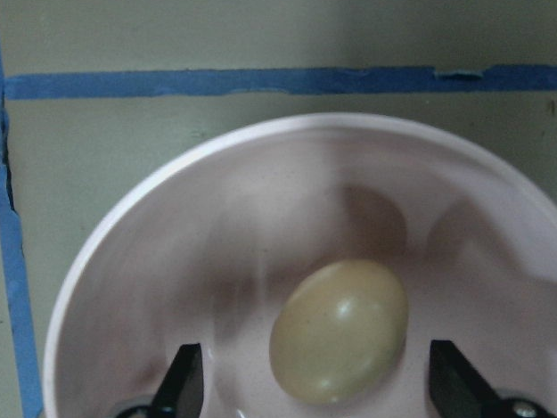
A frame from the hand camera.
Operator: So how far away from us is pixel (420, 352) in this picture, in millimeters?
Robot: The camera is 163mm from pixel (420, 352).
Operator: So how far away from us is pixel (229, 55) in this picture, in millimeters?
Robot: The camera is 161mm from pixel (229, 55).
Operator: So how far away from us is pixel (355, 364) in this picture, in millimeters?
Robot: The camera is 143mm from pixel (355, 364).
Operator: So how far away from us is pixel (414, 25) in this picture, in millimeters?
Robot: The camera is 158mm from pixel (414, 25).
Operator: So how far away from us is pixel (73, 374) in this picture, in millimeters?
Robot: The camera is 116mm from pixel (73, 374).
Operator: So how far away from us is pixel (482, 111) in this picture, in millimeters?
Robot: The camera is 162mm from pixel (482, 111).
